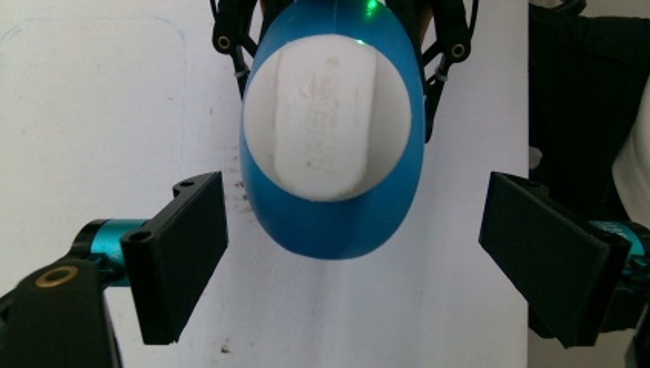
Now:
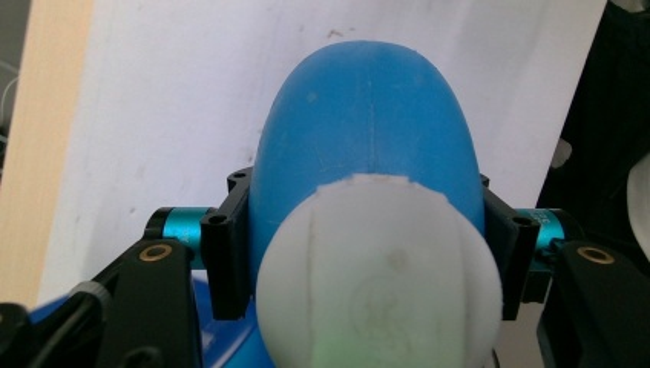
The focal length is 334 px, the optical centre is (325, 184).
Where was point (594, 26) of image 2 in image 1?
[523, 36]
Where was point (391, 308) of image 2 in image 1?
moved
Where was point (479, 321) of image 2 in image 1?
on the gripper
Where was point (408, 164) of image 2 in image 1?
moved
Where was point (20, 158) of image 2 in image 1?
out of view
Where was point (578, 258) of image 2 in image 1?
on the gripper
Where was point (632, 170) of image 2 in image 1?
[613, 167]
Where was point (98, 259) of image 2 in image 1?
out of view
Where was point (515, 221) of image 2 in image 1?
on the gripper
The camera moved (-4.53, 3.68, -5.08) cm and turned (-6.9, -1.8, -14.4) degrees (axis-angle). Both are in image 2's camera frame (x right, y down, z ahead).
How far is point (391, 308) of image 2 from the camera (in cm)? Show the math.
Match in image 1: it moved, so can't triangulate
Estimated depth ≈ 5.3 cm
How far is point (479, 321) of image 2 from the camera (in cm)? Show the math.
Match in image 1: it moves with the camera, so can't triangulate
Estimated depth ≈ 5.7 cm
